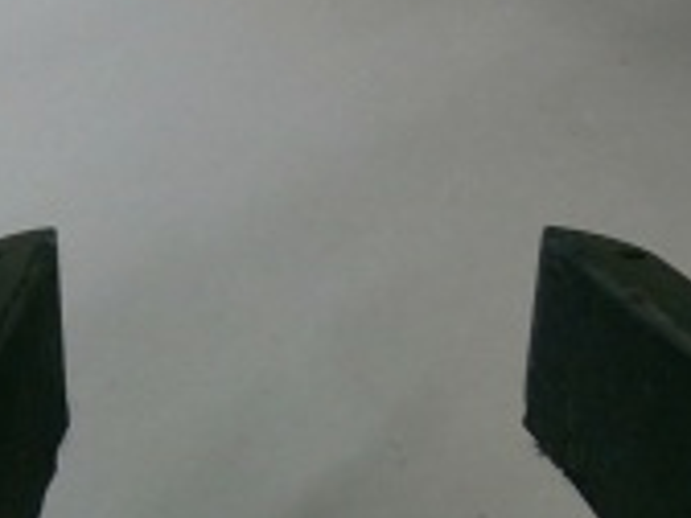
If I'm looking through this camera, how far away is point (289, 104) in cm?
20.9 cm
How long would a straight line from point (487, 96) to point (388, 84) be in cm?
2.3 cm
Estimate the distance between the camera and point (257, 162). (Unit: cm)
19.8 cm
Say how far point (289, 104) is from point (590, 211). (Unit: cm)
7.1 cm
